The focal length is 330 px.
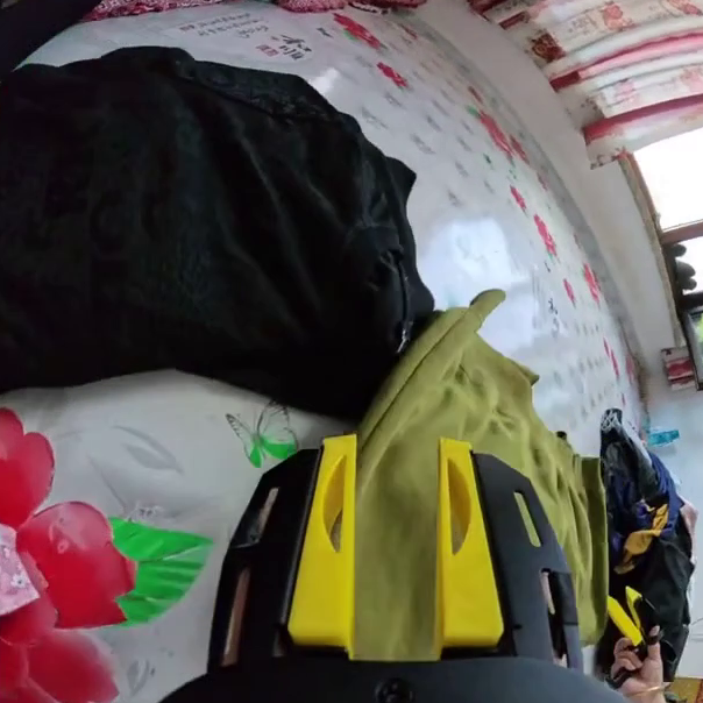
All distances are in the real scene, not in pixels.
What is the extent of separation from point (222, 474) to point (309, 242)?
8.02 inches

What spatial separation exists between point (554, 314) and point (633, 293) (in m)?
1.693

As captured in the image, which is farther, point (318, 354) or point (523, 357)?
point (523, 357)

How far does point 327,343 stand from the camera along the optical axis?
0.289 m

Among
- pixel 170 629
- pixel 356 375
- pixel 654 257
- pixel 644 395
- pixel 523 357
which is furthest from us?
pixel 644 395

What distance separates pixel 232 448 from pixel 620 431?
127.9 centimetres

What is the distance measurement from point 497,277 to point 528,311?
147mm

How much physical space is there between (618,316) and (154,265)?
110.07 inches

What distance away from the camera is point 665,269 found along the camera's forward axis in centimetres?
153.2

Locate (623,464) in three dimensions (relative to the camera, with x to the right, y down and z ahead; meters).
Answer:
(0.997, 0.360, 0.877)

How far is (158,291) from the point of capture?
0.211 meters

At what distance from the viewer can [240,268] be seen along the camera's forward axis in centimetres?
25.3

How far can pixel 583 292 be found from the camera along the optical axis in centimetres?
127.5

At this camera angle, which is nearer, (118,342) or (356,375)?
(118,342)

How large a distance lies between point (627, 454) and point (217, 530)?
1344 millimetres

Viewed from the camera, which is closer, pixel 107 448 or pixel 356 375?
pixel 107 448

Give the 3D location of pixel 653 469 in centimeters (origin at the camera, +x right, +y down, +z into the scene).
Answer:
(122.7, 40.2, 89.6)

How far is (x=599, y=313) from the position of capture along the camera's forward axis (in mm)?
1447

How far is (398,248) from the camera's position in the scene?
329 mm

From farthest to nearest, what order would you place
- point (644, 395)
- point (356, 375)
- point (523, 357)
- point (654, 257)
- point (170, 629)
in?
point (644, 395), point (654, 257), point (523, 357), point (356, 375), point (170, 629)

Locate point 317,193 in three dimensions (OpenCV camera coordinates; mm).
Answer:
(-34, -147, 295)

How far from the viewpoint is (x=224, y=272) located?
245 millimetres

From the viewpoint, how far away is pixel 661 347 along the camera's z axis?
1983 mm
